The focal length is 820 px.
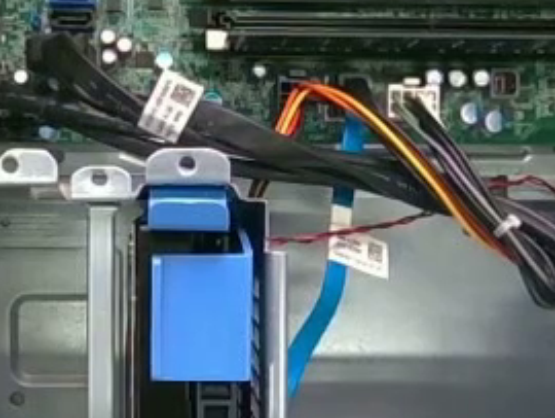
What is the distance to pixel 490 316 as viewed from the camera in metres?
0.34

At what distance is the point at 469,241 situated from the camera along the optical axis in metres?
0.34

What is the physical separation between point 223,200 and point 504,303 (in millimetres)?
210

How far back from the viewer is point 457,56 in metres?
0.31

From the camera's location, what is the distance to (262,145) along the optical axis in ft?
0.81

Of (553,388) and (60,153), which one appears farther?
(553,388)

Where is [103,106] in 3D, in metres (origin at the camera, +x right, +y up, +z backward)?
(-0.053, 0.031, -0.246)

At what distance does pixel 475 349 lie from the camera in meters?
0.34

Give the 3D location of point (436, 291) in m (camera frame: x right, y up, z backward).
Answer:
(0.064, -0.033, -0.341)

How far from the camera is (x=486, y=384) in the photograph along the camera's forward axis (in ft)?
1.12

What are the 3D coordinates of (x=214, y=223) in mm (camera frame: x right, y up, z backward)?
(-13, -3, -165)

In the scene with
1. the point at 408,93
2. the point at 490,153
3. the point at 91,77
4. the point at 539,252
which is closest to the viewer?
the point at 91,77

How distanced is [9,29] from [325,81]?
11.9cm

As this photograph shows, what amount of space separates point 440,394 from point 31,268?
0.566ft

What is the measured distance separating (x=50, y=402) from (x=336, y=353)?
0.380 feet

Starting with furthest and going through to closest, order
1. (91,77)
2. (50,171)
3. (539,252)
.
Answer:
(539,252), (91,77), (50,171)

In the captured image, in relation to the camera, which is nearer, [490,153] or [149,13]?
[149,13]

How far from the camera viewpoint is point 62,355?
0.31 meters

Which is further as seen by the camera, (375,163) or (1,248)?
(1,248)

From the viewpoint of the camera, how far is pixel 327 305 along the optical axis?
0.26m

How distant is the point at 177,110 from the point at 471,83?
13.0cm

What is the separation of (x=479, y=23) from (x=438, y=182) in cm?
8.0

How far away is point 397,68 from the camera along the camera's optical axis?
310mm
